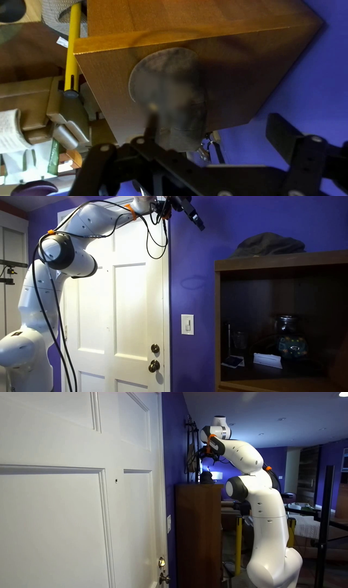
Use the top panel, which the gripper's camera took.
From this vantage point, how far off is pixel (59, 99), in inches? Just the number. 69.2
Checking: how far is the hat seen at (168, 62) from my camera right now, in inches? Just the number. 11.7
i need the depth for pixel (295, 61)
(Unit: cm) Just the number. 43.0
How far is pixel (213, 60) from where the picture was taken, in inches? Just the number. 13.5
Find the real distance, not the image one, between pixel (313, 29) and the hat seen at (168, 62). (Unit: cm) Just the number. 25.9
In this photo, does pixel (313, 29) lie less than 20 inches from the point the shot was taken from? yes
